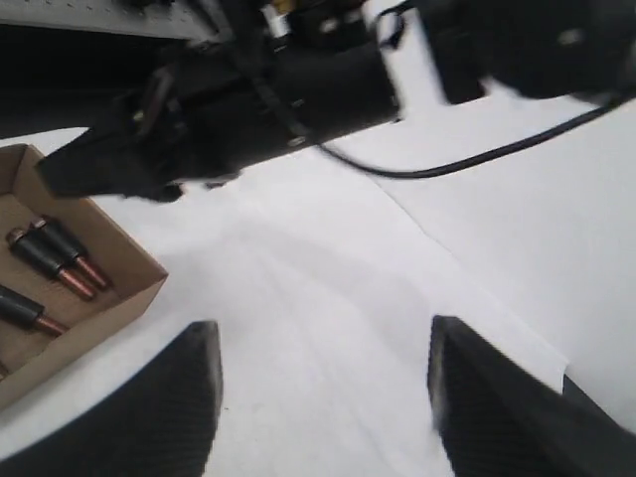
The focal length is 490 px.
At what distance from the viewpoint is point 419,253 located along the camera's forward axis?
0.696 meters

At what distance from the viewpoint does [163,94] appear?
0.744ft

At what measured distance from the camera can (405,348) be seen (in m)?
0.527

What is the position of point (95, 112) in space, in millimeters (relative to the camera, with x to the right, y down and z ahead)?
(-236, -111, 524)

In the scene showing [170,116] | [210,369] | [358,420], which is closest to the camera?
[210,369]

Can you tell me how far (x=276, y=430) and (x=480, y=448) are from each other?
1.016 feet

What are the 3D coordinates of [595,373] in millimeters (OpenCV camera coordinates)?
(380, 214, 680)

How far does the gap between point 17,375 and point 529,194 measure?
0.606 metres

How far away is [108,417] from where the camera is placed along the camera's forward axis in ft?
0.251

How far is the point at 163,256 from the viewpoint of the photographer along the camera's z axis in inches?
16.78

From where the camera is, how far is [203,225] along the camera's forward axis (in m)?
0.484

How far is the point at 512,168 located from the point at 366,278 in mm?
260

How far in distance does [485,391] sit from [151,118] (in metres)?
0.194

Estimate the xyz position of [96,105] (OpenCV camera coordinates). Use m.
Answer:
(-0.239, -0.120, 0.534)

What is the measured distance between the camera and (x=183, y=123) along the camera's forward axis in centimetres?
23.5

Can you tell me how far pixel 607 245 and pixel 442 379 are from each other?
24.37 inches

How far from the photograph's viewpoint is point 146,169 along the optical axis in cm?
23.9

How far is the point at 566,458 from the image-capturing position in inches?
2.45

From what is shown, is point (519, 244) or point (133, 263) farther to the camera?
point (519, 244)

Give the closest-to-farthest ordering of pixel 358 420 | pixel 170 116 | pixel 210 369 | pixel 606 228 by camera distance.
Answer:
pixel 210 369 → pixel 170 116 → pixel 358 420 → pixel 606 228

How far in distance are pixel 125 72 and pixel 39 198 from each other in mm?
275

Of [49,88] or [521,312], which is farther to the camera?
[521,312]
